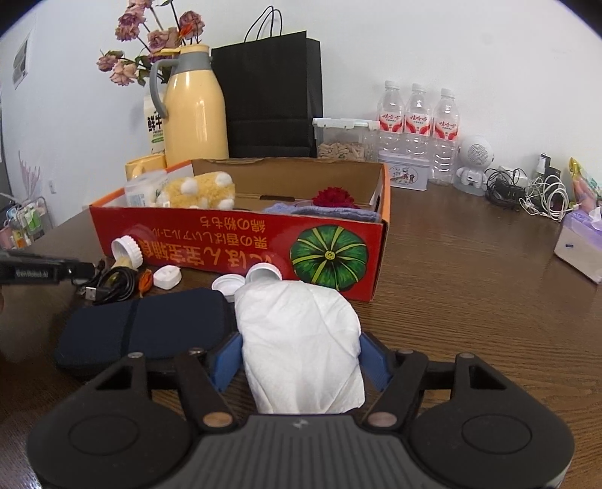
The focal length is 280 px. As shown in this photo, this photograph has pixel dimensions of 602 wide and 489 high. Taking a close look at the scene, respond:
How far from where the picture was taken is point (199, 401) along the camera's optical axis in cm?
6.3

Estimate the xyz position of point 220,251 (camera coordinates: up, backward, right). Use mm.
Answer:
(17, -235, -70)

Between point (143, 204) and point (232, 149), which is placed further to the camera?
point (232, 149)

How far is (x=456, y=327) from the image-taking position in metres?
0.198

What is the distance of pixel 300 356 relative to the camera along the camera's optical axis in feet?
0.401

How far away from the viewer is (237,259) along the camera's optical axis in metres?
0.235

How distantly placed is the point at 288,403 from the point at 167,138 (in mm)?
564

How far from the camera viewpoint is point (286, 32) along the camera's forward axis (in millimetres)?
506

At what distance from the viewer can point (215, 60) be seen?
505 millimetres

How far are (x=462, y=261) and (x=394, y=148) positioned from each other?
0.371m

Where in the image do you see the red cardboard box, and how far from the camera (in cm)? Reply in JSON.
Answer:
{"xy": [240, 240], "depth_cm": 22.2}

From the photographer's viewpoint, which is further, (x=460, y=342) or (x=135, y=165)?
(x=135, y=165)

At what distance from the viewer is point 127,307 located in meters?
0.182

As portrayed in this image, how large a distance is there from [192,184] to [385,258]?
0.732ft

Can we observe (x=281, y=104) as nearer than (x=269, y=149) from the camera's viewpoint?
Yes

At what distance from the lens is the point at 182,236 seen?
0.238m

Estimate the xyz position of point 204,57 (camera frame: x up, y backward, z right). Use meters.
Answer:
(0.437, -0.420, -0.199)

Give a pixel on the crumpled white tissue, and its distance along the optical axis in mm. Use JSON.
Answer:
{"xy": [301, 338], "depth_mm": 127}

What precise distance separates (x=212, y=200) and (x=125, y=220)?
0.104 metres
